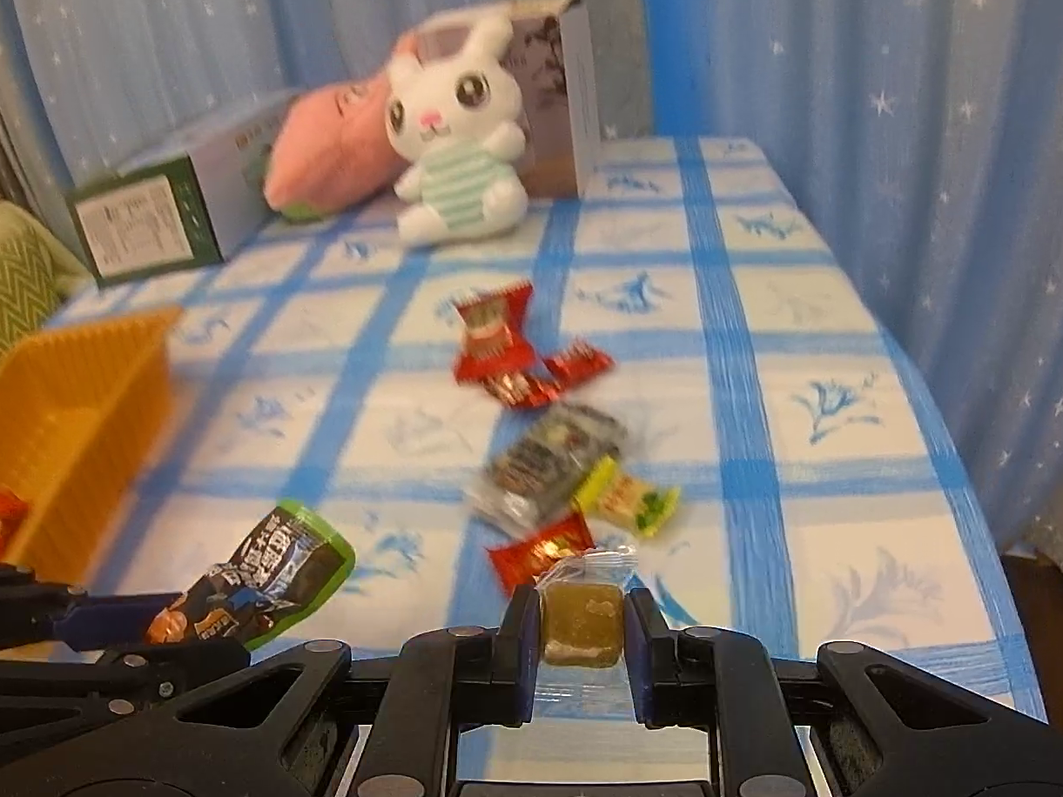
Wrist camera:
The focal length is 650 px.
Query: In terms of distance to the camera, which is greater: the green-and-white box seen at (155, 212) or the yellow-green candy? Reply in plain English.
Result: The green-and-white box is farther.
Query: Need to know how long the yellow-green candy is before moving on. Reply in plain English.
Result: I make the yellow-green candy about 4.5 cm.
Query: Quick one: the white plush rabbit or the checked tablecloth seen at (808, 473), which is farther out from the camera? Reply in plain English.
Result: Looks like the white plush rabbit.
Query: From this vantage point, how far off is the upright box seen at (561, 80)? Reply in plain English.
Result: 50.4 cm or so.
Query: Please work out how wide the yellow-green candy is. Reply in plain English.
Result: 2.6 cm, roughly.
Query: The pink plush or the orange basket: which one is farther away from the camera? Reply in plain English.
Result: It's the pink plush.
